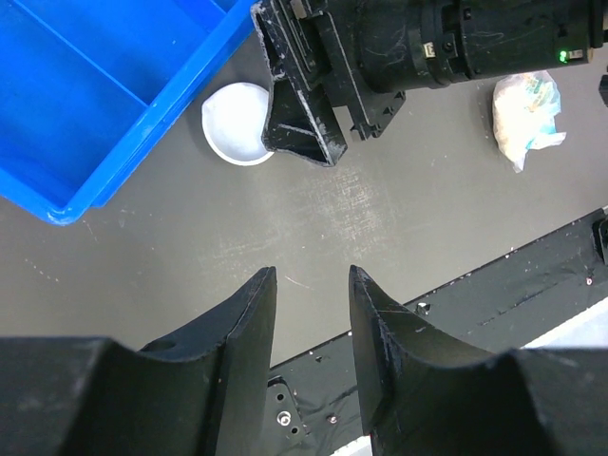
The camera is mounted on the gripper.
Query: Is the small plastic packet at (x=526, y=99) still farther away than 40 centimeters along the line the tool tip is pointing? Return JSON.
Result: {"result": false}
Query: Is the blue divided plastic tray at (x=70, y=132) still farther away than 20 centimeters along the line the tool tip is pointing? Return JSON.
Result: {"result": false}
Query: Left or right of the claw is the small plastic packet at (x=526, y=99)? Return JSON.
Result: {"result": "right"}
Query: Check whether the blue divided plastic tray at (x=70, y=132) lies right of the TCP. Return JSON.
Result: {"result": false}
